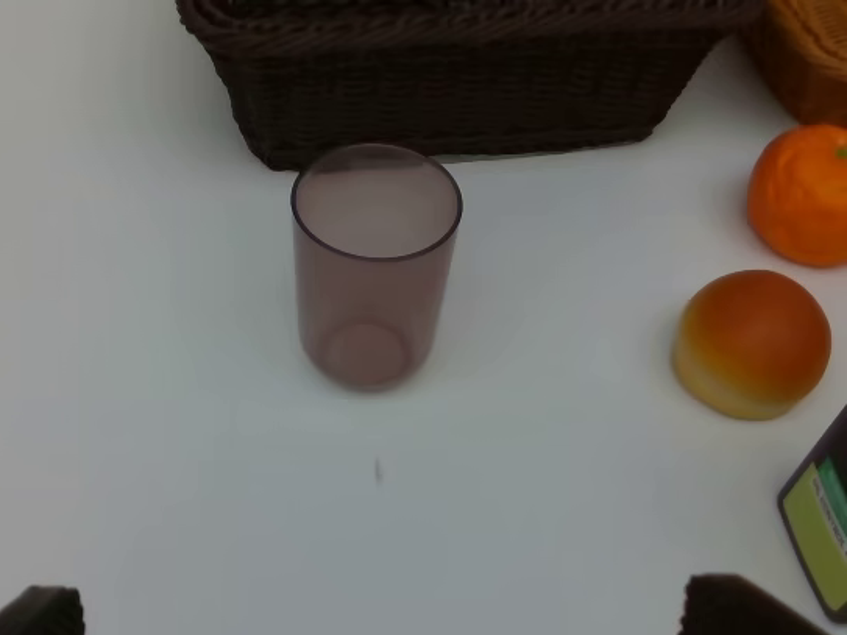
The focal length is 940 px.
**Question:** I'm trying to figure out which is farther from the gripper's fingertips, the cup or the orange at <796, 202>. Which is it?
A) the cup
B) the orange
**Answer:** B

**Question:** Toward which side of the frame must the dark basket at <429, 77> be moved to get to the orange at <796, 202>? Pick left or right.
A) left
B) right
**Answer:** B

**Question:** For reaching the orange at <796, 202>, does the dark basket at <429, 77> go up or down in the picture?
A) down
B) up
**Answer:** A

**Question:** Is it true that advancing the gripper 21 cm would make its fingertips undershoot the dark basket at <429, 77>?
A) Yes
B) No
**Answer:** A

